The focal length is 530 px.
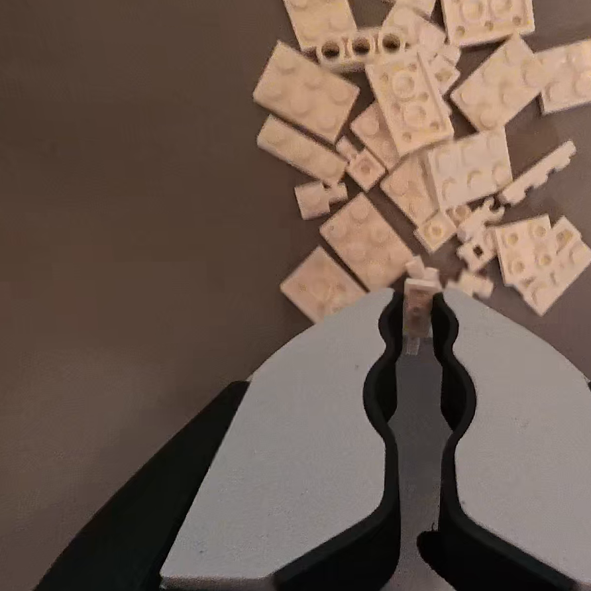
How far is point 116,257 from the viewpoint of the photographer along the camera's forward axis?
0.164 m

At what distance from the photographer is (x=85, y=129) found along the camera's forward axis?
0.532 ft

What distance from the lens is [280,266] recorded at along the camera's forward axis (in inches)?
6.22

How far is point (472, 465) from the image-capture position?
7.3 cm

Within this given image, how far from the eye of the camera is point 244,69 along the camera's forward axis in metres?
0.155

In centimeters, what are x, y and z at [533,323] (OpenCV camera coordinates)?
(7.3, 0.9, 14.9)

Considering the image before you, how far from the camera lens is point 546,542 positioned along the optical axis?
60 mm

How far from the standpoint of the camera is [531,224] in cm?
14.0

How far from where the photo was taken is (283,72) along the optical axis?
0.151m

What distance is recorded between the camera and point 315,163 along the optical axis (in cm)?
15.2
